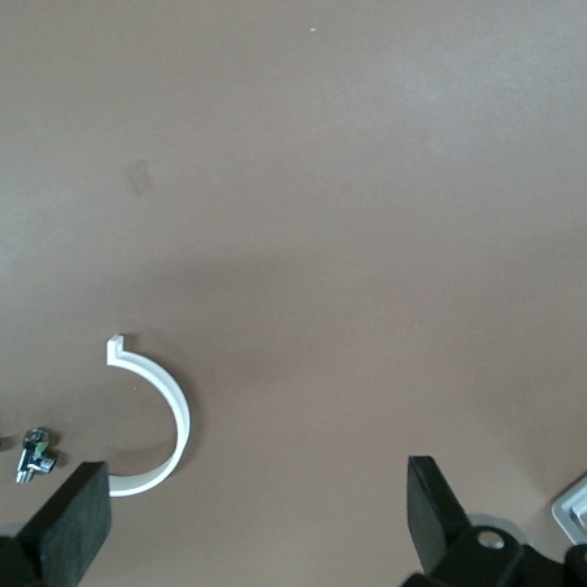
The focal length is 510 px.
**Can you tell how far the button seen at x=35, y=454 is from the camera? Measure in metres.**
0.547 m or so.

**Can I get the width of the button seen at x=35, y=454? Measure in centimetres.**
Somewhere near 3.7 cm.

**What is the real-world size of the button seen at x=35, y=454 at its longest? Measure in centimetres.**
5.8 cm end to end.

